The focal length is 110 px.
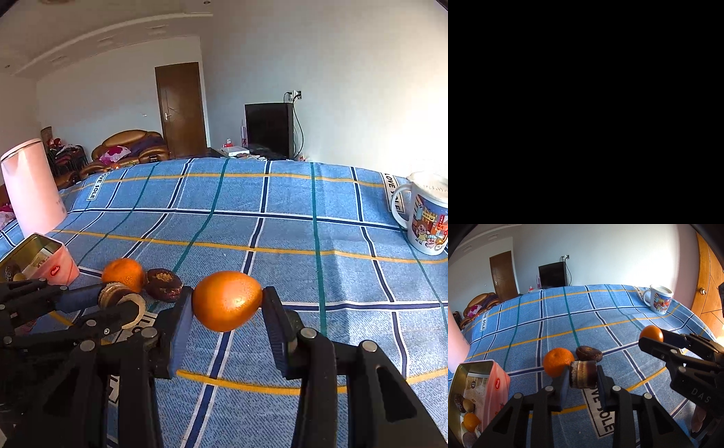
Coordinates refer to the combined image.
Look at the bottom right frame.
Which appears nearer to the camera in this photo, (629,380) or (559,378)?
(559,378)

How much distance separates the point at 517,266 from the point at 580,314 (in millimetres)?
3981

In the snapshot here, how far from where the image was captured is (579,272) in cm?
127.0

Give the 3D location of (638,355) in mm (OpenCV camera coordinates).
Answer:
(101, 25, 174)

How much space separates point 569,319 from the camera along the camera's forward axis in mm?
269

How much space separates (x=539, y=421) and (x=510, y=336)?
25.3 cm

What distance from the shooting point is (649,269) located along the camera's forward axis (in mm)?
707

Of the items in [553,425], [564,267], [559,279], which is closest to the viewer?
[553,425]

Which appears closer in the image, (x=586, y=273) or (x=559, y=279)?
(x=586, y=273)

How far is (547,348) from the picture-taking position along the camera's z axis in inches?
7.56

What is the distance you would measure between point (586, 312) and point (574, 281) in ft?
4.64

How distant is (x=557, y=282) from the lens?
1435 mm

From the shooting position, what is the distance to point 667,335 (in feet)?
0.37

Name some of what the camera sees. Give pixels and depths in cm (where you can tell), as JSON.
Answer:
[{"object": "wooden door", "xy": [708, 292]}, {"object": "dark chocolate biscuit", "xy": [588, 353], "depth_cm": 15.1}, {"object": "open pink tin", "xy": [473, 387]}, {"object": "round brown sandwich biscuit", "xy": [583, 374], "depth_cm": 10.5}]

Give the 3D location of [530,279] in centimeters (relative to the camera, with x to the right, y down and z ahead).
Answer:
(-145.5, -172.7, 226.7)

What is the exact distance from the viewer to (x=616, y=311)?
0.997 feet

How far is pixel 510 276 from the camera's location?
8.780 feet

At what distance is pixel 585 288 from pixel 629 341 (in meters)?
0.23
